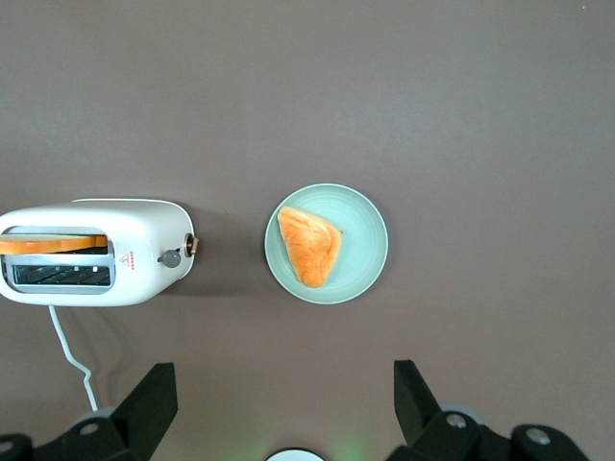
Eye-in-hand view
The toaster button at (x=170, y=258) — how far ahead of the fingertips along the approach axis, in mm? 333 millimeters.
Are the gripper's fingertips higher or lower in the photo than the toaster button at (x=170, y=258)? The gripper's fingertips are lower in the photo.
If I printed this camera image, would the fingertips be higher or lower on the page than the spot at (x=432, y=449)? The fingertips are higher in the camera image.
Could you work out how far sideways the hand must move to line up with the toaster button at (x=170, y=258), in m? 0.179 meters to the left, roughly.
